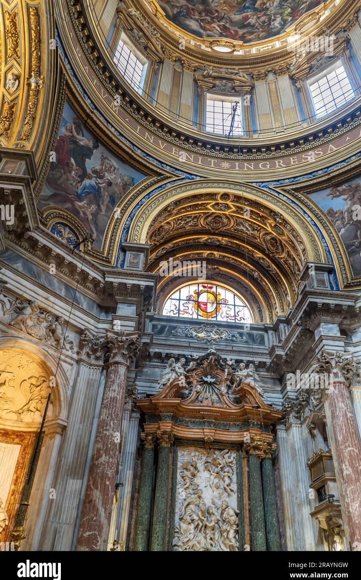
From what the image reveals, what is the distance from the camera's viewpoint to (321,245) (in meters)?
15.2

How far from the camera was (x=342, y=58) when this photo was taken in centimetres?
1844

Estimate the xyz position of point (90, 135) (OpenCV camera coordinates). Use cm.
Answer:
(-296, -503, 1450)

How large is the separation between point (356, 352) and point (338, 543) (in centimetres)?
502

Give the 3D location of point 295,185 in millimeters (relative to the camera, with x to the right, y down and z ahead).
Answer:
(4284, -3882, 16476)

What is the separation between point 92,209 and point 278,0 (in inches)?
582

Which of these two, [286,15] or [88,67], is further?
[286,15]

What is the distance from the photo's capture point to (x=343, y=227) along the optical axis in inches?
603

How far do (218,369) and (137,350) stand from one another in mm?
4601

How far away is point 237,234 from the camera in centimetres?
1866

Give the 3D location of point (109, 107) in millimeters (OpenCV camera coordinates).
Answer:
(-2448, -6311, 15373)

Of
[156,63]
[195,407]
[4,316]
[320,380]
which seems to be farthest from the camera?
[156,63]

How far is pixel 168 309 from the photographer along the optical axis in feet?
59.4

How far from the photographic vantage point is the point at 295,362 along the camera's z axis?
15.2m

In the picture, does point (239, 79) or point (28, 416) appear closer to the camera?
point (28, 416)

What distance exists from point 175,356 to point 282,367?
3.89m

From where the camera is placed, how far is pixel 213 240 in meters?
19.1

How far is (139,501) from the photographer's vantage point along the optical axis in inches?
528

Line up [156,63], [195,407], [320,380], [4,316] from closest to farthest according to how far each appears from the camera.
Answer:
[4,316] → [320,380] → [195,407] → [156,63]

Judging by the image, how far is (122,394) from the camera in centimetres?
1147

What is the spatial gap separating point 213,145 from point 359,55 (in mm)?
6735

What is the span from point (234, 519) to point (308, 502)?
2.28 meters

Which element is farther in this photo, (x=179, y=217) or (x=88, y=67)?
(x=179, y=217)
